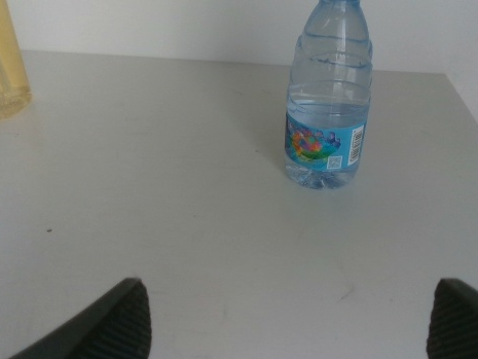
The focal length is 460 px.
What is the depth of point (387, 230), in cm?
35.2
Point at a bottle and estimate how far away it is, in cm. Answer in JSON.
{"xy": [328, 93], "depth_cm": 34.2}
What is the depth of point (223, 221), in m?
0.354
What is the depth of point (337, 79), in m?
0.337
